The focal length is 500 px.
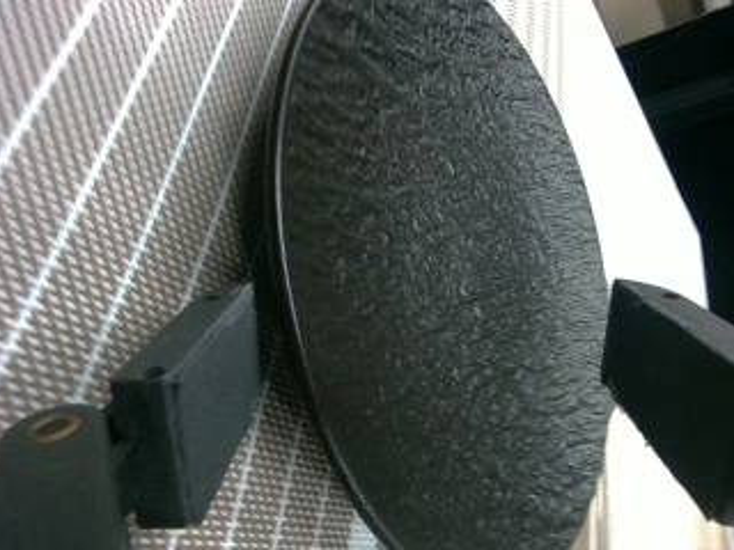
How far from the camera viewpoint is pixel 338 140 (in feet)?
0.415

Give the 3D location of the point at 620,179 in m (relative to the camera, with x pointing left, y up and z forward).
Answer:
(-0.215, 0.081, 0.409)

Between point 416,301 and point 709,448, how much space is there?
0.288ft

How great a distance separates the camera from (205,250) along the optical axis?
0.365 feet

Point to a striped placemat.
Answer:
(47, 182)

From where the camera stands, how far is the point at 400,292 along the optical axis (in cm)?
14.3

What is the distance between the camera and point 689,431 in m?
0.076

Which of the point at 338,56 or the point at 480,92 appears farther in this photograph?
the point at 480,92

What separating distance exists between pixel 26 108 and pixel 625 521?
34.1 centimetres

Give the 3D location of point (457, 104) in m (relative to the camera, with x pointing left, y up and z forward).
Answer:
(-0.034, 0.063, 0.183)

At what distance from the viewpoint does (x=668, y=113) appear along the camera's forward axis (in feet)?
4.311

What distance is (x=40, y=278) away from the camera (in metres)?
0.087

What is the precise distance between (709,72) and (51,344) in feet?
5.395

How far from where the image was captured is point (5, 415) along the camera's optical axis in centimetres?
8.1

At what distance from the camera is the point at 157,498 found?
0.065m

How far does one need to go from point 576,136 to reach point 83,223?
1.054 ft

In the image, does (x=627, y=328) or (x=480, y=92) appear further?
(x=480, y=92)
